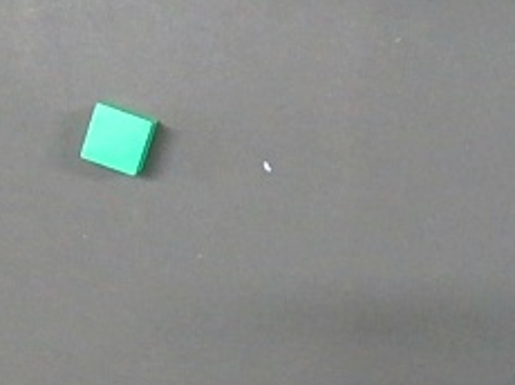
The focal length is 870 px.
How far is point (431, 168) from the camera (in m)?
0.56
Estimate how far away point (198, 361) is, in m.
0.59
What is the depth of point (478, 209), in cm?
57.1
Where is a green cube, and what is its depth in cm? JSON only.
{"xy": [117, 139], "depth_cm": 53.6}
